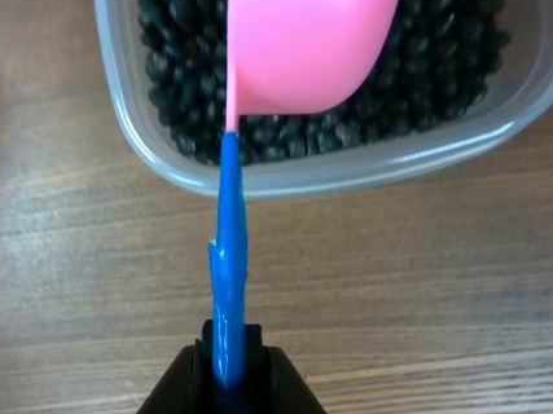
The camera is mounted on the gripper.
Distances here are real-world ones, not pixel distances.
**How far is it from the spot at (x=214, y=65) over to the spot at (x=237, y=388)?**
5.1 in.

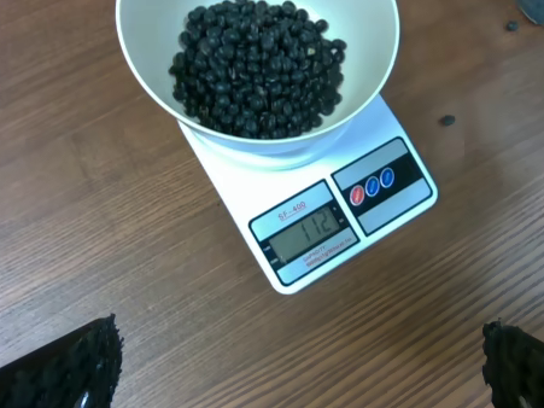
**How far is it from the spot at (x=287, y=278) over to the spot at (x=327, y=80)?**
5.8 in.

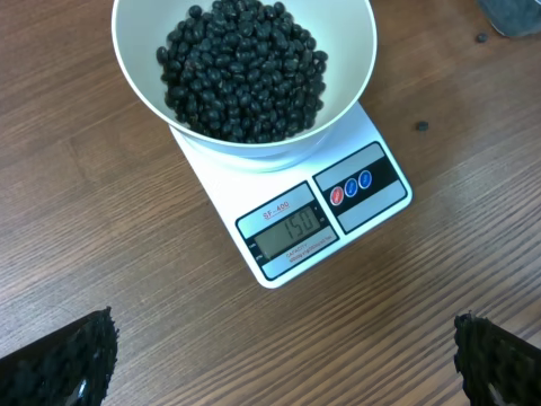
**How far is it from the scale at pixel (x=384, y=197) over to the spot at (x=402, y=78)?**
5.2 in.

